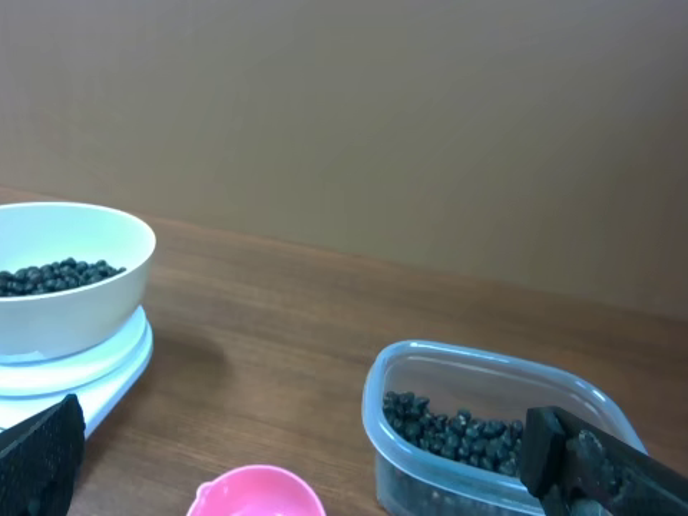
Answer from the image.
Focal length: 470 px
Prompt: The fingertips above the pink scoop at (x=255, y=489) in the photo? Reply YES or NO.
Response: YES.

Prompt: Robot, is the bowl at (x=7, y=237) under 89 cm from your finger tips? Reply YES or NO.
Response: YES.

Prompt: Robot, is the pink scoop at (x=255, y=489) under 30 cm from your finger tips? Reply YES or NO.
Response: YES.

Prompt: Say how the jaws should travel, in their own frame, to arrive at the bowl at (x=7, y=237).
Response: Left 25.8 cm, down 7.6 cm and forward 28.8 cm.

